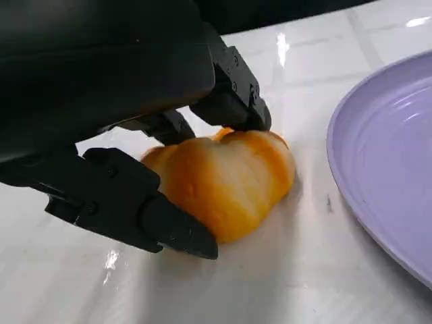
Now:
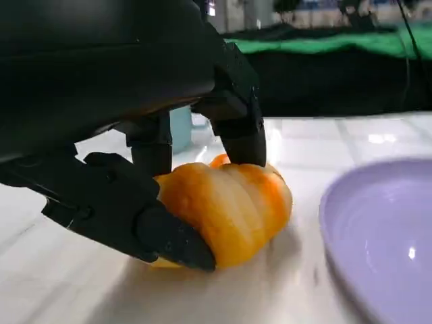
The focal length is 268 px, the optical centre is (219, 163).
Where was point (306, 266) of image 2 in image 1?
[318, 196]
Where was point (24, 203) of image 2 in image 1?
hidden
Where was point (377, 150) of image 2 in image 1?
[397, 41]
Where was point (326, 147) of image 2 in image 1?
[336, 50]
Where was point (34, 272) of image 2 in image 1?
[77, 242]
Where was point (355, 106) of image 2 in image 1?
out of view
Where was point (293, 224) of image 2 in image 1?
[304, 153]
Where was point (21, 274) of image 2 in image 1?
[68, 245]
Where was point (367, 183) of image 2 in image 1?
[381, 93]
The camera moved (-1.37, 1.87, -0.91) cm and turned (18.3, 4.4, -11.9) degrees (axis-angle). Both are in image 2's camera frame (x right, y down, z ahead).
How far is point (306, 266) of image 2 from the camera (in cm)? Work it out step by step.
Same point in image 1: (318, 196)
Lens distortion: small
With the camera's turn undone = (318, 196) rotated by (-18.3, -4.4, 11.9) degrees = (286, 307)
Disparity in y = 307 - 266 = 41 px
Pixels from centre = 307 - 163 = 144 px
Depth = (focal length * move down - pixels from centre * move ahead) / disparity = (268 * 1.87 - 144 * (-0.91)) / 41 = (501.16 - (-131.04)) / 41 = 632.2 / 41 = 15.4 cm
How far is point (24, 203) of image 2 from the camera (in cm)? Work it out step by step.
Same point in image 1: hidden, so can't triangulate
Estimated depth: about 23.9 cm
